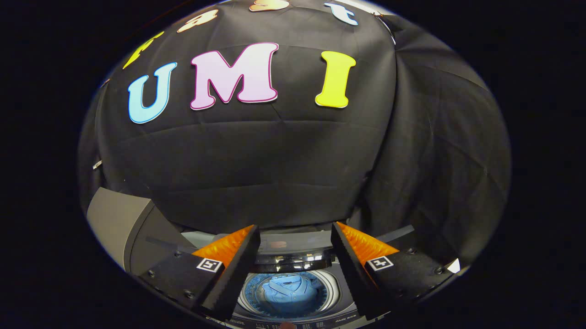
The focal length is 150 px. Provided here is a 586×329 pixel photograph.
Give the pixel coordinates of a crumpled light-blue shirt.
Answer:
(288, 289)

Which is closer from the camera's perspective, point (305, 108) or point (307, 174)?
point (305, 108)

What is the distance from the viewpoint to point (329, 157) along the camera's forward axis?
2.238 feet

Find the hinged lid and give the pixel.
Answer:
(116, 224)

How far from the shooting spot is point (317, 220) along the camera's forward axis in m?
0.92

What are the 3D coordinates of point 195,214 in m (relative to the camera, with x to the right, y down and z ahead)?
(-0.602, 0.298, 0.716)

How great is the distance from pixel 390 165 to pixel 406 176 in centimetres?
11.3

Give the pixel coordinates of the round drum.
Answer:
(256, 292)

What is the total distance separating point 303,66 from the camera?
43.9 cm

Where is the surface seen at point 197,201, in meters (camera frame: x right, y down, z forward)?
(-0.534, 0.194, 0.674)

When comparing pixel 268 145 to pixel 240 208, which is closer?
pixel 268 145

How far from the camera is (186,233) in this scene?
2.585 ft

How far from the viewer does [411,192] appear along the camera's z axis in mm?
535

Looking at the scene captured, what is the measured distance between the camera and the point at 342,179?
2.523 feet

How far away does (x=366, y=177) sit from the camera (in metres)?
0.80

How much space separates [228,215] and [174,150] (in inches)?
19.71

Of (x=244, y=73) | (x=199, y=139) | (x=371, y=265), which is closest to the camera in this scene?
(x=371, y=265)

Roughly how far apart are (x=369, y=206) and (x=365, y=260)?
83.7cm

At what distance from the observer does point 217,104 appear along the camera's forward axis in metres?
0.47

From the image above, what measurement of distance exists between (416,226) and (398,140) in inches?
19.21

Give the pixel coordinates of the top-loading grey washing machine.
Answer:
(293, 265)
